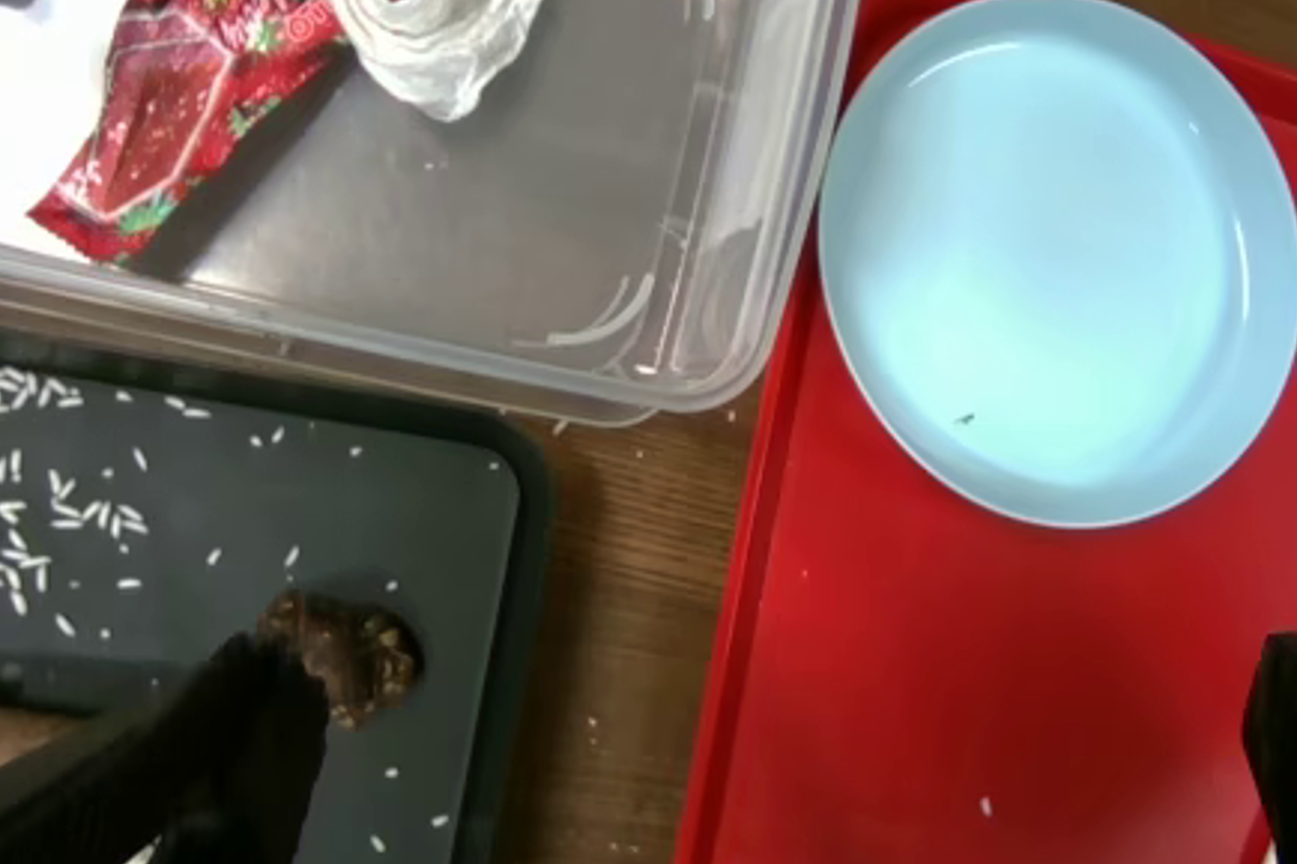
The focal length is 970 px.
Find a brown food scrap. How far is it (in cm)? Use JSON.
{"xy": [354, 647], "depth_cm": 26.5}
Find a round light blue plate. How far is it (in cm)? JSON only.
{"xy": [1059, 231], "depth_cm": 34.9}
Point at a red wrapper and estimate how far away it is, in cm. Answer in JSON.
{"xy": [228, 34], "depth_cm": 27.2}
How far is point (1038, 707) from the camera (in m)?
0.330
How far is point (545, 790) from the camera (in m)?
0.291
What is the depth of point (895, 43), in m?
0.341
